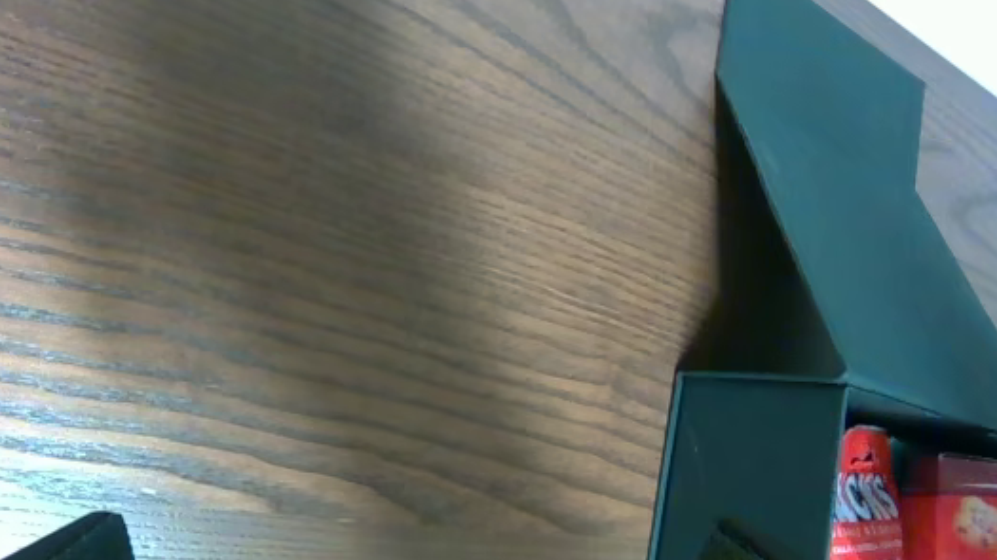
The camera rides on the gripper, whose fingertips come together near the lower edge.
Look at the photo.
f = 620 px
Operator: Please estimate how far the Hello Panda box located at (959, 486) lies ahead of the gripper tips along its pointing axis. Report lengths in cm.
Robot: ~15.9 centimetres
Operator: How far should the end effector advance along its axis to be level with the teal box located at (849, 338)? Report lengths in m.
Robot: ~0.152 metres
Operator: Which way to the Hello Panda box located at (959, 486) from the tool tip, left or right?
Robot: Right
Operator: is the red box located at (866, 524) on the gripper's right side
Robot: Yes
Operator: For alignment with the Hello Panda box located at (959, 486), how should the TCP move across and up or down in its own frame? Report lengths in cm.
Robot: Right by 26.4 centimetres, down by 12.5 centimetres
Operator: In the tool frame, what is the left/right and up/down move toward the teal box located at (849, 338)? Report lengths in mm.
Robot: Right by 180 millimetres, down by 42 millimetres
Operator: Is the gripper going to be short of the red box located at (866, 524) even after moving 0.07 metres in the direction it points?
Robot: Yes
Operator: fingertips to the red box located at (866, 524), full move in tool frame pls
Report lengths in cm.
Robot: Right by 22.0 centimetres, down by 14.2 centimetres, forward by 15.2 centimetres
